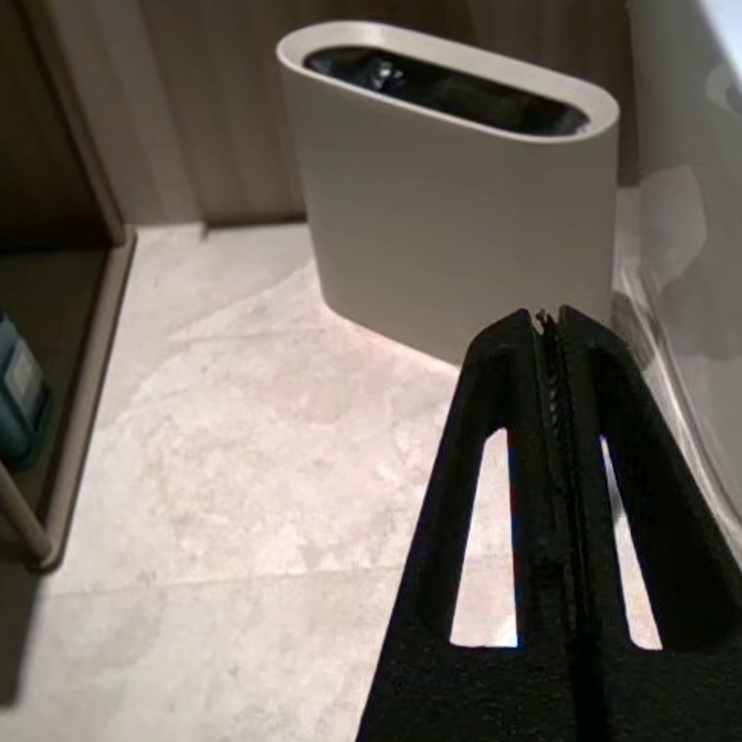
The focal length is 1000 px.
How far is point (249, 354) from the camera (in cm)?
110.0
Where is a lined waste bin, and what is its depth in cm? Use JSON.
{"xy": [451, 141], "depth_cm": 83.3}
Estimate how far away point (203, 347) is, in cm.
111.2
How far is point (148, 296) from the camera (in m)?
1.18
